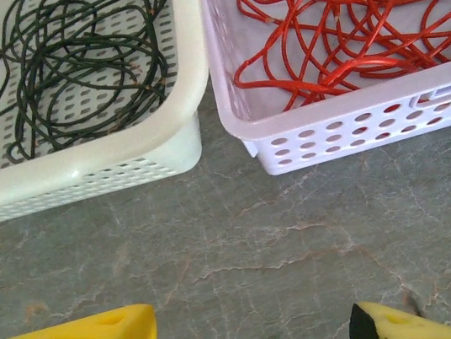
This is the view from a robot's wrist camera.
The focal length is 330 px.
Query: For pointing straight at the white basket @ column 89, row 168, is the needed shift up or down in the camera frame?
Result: Up.
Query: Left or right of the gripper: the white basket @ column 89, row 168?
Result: Left.
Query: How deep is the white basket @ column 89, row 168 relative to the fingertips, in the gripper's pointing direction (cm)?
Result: 6.0cm.
